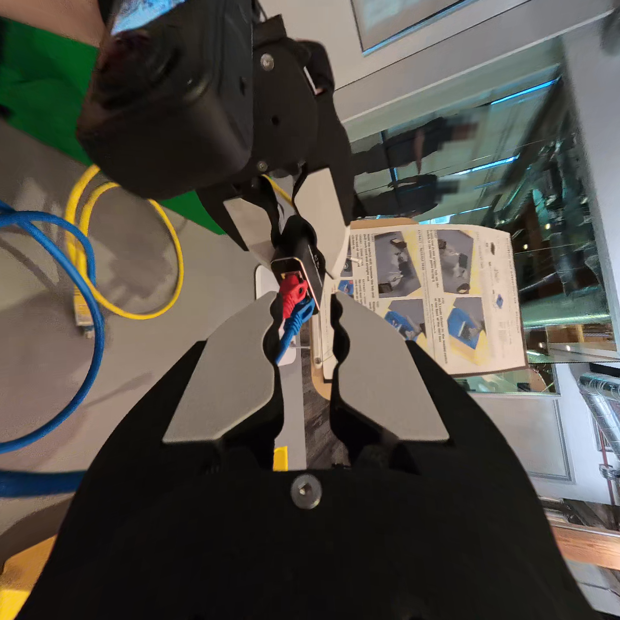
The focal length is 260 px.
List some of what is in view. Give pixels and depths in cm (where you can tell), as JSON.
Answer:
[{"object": "instruction sheet", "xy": [436, 295], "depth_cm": 48.4}, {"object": "blue cord", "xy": [98, 311]}, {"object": "red plug", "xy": [293, 292], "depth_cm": 15.8}, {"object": "switch", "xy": [298, 261], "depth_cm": 16.0}, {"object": "green bin", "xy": [33, 84], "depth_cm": 19.8}]

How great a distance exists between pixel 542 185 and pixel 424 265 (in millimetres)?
4509

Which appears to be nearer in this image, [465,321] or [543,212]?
[465,321]

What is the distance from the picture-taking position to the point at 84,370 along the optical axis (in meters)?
0.268

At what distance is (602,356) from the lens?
2.244 metres

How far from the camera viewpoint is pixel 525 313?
16.108 ft

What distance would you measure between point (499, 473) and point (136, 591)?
2.75 inches

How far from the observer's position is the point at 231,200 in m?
0.164

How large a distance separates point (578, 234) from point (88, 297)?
430.6cm

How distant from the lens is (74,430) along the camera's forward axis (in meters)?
0.256

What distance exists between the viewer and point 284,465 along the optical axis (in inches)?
16.00

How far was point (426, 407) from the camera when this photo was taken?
71 millimetres

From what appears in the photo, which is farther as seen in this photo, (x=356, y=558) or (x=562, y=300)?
(x=562, y=300)

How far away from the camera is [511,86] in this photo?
3215mm

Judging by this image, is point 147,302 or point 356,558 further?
point 147,302

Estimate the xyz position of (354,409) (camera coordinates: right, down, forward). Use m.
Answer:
(0.012, 0.027, 0.070)

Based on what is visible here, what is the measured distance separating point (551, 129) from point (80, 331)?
548.5 cm

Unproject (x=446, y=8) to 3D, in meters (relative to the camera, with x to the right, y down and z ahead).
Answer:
(1.245, -2.756, 2.379)
